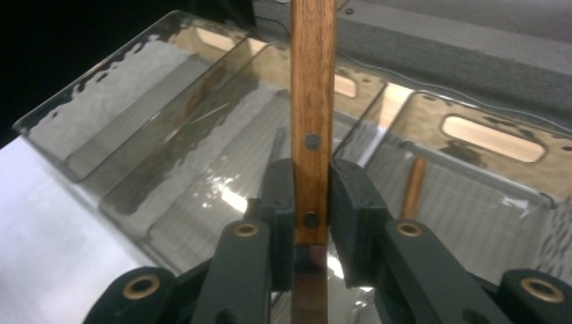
1. What's the length of the vector from the spot at (104, 191) to the riveted handle near (310, 101)? I need it in centimetres. Format: JSON
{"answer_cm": 29.6}
2. Does the camera see the riveted handle near (310, 101) at a greater distance than the spot at (453, 151)? Format: JSON
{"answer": false}
3. the depth at the spot at (514, 215)? I need it in centimetres. Format: JSON
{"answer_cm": 27.6}
